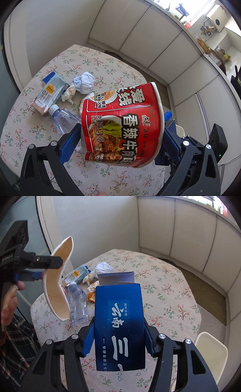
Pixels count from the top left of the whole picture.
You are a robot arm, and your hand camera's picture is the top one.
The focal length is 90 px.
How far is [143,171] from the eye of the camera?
0.25 metres

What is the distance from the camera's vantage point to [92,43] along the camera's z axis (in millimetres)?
937

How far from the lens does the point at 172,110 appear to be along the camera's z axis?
0.97 m

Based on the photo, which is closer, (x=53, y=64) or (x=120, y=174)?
(x=120, y=174)

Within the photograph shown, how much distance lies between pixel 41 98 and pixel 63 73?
0.482 ft

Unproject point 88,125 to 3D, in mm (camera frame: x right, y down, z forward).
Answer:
(-33, 28, 89)

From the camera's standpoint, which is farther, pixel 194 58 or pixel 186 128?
pixel 194 58

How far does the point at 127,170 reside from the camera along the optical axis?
0.23 metres

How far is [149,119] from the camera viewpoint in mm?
88

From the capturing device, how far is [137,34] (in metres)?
0.76

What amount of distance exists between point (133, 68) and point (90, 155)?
50.9 centimetres

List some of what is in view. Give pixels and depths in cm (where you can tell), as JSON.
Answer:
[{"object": "clear plastic bottle", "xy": [65, 120]}, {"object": "soiled tissue", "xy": [68, 94], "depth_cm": 24.3}, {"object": "milk carton", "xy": [49, 94], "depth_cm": 20.5}, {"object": "floral tablecloth", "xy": [37, 131]}, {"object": "squashed red noodle cup", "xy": [122, 122], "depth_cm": 8.8}]

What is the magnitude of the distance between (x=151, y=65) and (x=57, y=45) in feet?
3.20

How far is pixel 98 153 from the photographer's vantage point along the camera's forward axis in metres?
0.09

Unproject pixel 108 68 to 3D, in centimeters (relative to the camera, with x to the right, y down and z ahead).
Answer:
(-5.3, -14.1, 41.4)

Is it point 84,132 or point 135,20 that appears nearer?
point 84,132

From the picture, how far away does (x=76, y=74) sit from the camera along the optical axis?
31.8cm

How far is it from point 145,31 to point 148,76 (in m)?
0.57
